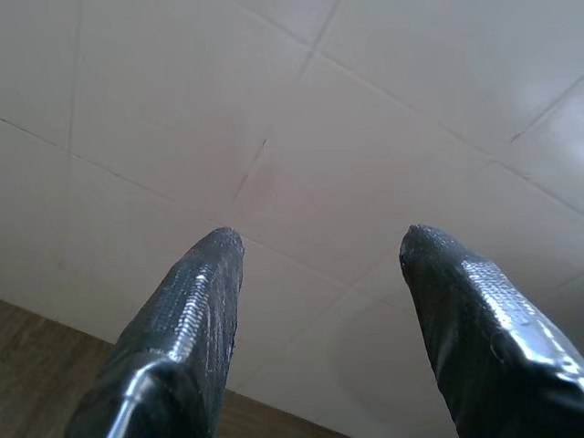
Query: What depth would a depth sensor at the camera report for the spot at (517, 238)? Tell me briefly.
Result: Estimated at 39.9 cm.
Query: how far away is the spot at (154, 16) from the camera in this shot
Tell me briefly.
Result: The spot at (154, 16) sits about 31.7 cm away.
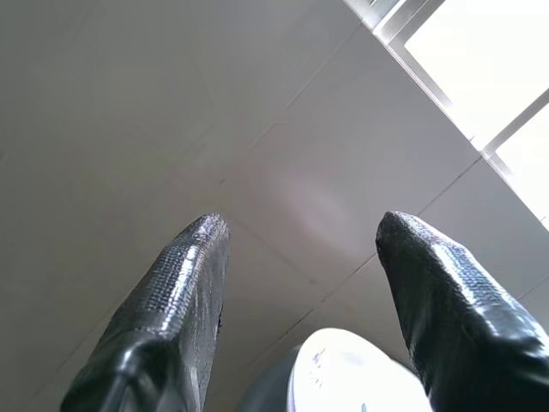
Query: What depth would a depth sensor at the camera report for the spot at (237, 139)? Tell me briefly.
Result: Estimated at 39.6 cm.
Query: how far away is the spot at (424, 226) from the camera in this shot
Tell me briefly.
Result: The spot at (424, 226) sits about 8.5 cm away.
